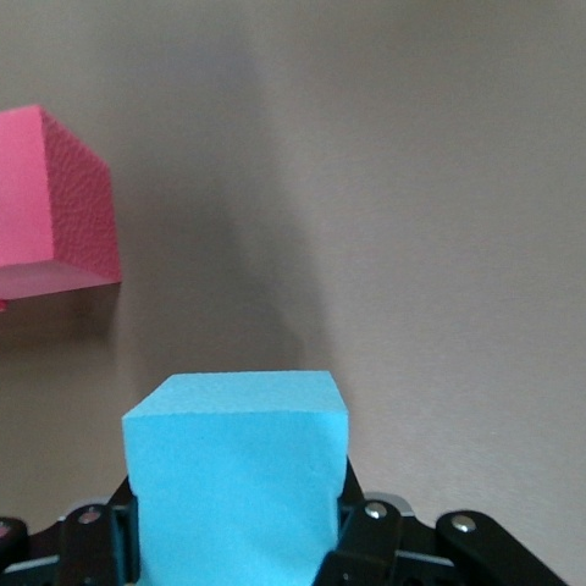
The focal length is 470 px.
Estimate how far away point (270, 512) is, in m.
0.119
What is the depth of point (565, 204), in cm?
21.3
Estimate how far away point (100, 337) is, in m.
0.224
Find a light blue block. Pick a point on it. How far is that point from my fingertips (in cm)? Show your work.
Where the fingertips would meet: at (246, 467), depth: about 16.4 cm
Light blue block: at (235, 454), depth: about 11.8 cm
Ahead = object depth - fingertip depth = 11.8 - 16.4 = -4.6 cm
Right of the fingertips: about 0.0 cm
Down from the fingertips: about -2.0 cm
Distance = sqrt(ahead^2 + right^2 + down^2) = sqrt((-4.6)^2 + 0.0^2 + (-2.0)^2) = 5.0 cm
